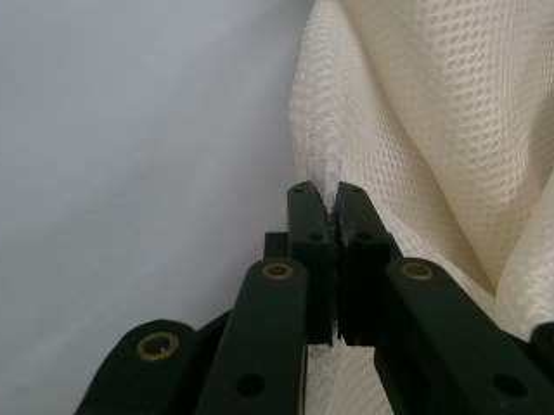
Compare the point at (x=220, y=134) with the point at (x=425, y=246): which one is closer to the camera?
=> The point at (x=220, y=134).
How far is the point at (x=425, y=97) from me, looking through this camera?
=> Roughly 0.149 m.
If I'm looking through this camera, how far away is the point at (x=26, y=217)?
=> Roughly 0.109 m.
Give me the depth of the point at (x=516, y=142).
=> Roughly 0.158 m.
